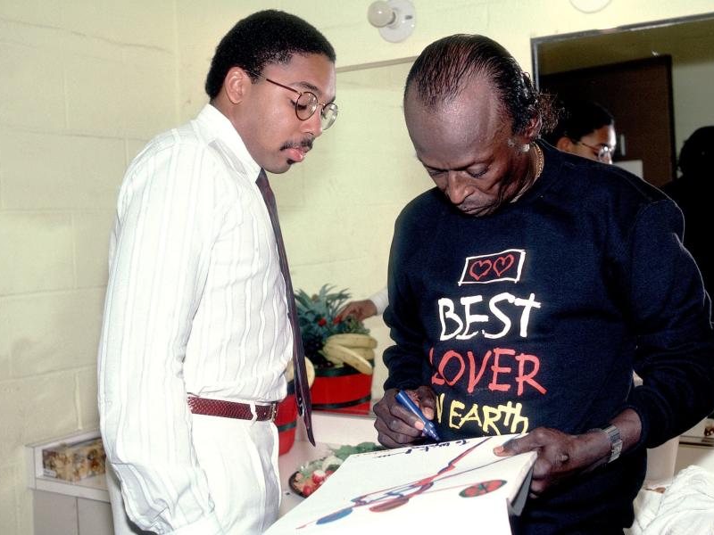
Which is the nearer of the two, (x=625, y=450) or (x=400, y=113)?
(x=625, y=450)

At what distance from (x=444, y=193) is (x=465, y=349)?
0.22m

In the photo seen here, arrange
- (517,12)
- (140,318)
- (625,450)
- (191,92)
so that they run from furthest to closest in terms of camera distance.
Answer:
(191,92), (517,12), (140,318), (625,450)

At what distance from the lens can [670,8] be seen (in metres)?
1.83

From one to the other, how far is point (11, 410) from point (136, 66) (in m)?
1.07

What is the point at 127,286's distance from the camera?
124 centimetres

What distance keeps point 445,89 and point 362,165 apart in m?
1.28

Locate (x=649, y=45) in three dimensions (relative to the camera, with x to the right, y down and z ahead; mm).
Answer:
(670, -508, 1852)

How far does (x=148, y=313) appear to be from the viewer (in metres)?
1.23

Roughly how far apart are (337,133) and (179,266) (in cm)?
120

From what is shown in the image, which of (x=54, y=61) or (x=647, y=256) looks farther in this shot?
(x=54, y=61)

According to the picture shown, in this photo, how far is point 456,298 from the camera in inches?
44.0

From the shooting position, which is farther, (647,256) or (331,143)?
(331,143)

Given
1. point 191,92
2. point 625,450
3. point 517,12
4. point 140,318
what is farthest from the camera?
point 191,92

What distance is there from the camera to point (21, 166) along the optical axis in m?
2.17

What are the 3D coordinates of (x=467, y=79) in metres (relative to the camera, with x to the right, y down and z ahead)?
(0.14, -0.24, 1.04)

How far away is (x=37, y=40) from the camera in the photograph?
222 centimetres

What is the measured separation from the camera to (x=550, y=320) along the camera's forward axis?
41.3 inches

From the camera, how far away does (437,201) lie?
1237 mm

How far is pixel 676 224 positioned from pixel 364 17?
57.1 inches

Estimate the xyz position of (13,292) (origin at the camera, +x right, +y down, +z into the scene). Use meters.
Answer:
(-0.90, 0.06, 2.16)

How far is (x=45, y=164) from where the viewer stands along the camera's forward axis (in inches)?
87.8

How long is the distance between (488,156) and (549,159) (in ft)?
0.43
